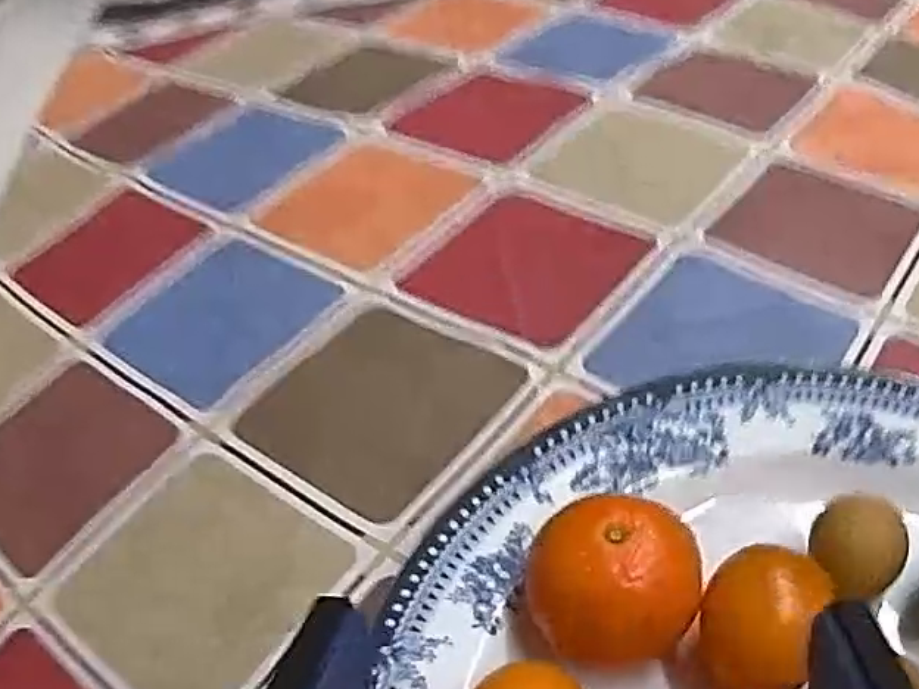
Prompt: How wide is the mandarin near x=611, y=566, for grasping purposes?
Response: Probably around 3.9 centimetres.

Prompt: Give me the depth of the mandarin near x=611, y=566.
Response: It's roughly 19.0 centimetres from the lens.

